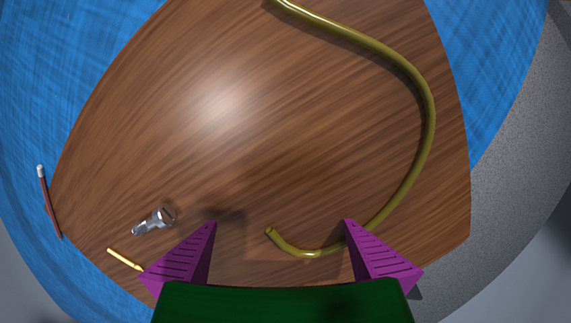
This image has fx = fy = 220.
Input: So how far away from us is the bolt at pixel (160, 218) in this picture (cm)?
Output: About 11.1 centimetres.
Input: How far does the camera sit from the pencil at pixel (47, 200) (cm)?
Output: About 12.4 centimetres.
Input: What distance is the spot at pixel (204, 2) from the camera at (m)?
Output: About 0.075 metres.
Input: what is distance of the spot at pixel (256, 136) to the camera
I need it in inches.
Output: About 4.1 inches.
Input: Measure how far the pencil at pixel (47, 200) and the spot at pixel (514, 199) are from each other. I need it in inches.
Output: About 107.9 inches.
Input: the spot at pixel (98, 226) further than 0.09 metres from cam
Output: Yep.
